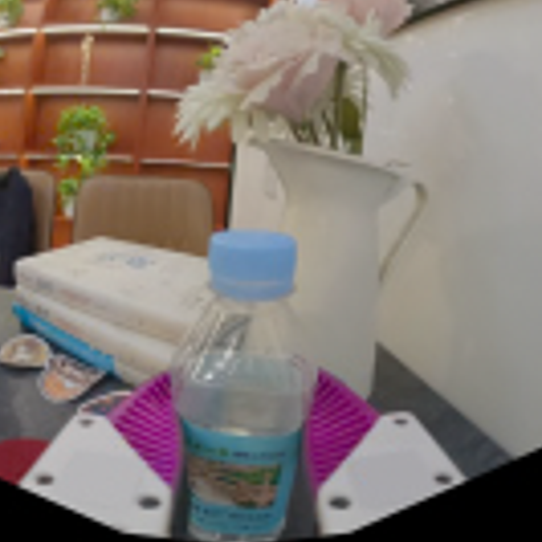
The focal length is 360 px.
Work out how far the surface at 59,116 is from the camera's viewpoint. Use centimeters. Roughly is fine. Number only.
185
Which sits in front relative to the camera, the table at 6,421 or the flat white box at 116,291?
table
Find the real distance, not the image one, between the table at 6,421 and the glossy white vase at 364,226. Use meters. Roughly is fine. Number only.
0.32
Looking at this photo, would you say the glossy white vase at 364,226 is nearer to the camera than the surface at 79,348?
Yes.
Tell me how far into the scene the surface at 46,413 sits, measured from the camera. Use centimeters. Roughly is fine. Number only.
23
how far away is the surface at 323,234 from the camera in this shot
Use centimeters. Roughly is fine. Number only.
25
